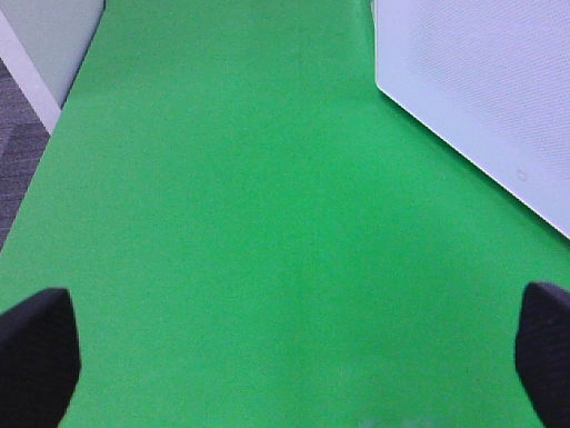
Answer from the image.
Measured in 3D, the distance from pixel (137, 375) to pixel (452, 285) is 0.240 m.
The straight-line distance between pixel (111, 419) and pixel (556, 187) is 0.352 m.
By my estimate, pixel (320, 374) is 0.387 m from the camera.
Pixel (111, 419) is at a depth of 0.389 m.
